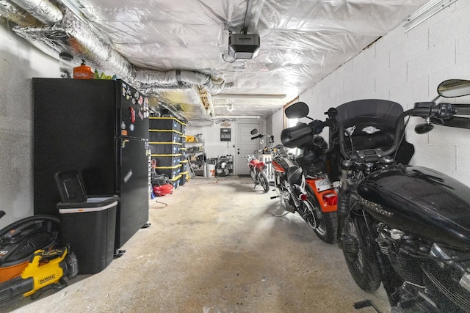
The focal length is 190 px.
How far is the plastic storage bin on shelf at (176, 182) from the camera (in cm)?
468.0
